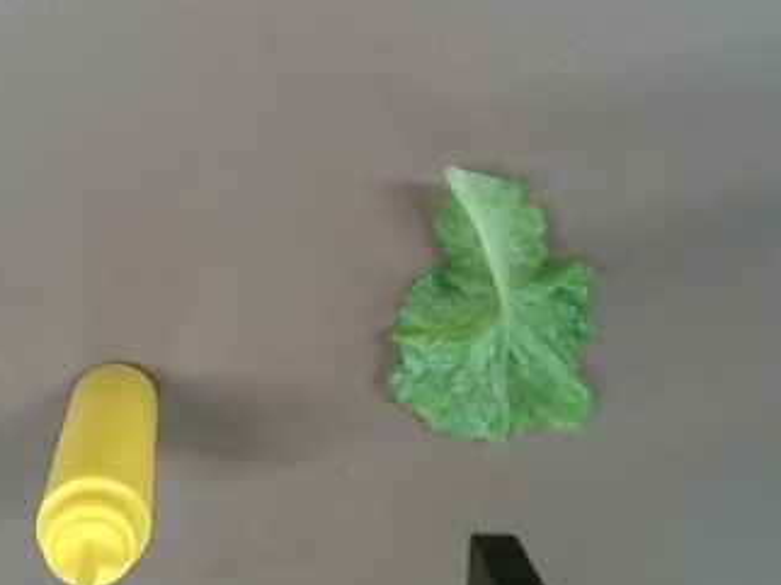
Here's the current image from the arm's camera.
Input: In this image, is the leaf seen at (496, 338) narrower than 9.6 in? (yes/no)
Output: Yes.
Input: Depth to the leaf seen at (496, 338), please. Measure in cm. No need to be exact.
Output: ~50 cm.
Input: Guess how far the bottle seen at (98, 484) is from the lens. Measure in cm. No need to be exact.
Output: ~39 cm.
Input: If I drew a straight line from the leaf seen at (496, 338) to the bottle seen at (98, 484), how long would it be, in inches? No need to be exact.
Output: ~9 in.
